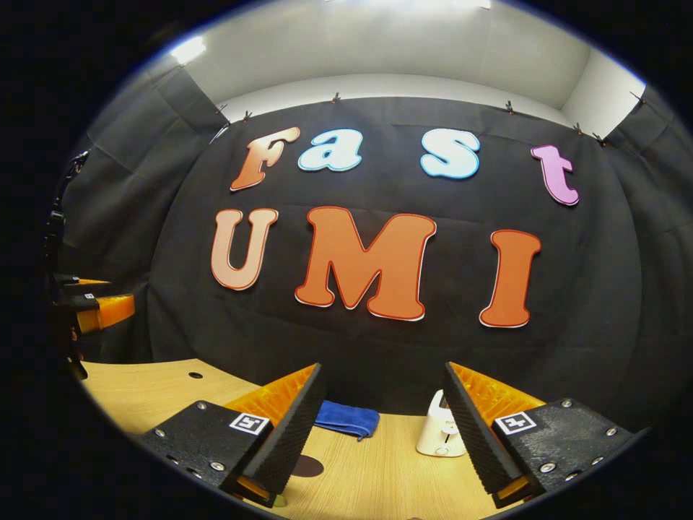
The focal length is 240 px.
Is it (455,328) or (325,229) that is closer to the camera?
(455,328)

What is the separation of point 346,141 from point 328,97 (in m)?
0.556

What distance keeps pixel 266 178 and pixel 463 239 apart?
2.325 feet

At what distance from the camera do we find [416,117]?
0.715m

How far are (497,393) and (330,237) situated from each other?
60.0 cm

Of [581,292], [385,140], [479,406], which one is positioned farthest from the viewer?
[385,140]

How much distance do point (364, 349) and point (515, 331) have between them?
0.412 metres

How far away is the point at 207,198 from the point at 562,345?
4.654ft

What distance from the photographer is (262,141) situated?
0.880 m

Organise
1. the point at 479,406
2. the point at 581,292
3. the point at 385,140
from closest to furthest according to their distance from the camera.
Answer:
1. the point at 479,406
2. the point at 581,292
3. the point at 385,140

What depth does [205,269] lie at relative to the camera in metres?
0.750

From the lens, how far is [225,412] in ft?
0.226

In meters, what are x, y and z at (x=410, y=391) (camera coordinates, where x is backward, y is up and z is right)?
(-0.530, -0.412, 0.161)

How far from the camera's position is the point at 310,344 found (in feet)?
1.996

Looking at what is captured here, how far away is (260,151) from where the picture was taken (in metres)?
0.857

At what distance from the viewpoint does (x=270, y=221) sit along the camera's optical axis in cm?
72.1

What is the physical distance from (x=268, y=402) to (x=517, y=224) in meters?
0.707

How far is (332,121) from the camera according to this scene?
2.666 ft

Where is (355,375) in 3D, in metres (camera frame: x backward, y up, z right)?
(-0.568, -0.359, 0.014)

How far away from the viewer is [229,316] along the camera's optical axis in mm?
687

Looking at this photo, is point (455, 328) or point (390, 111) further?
point (390, 111)

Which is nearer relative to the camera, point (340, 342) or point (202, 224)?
point (340, 342)

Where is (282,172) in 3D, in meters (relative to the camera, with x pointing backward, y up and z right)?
(-0.774, 0.354, -0.241)
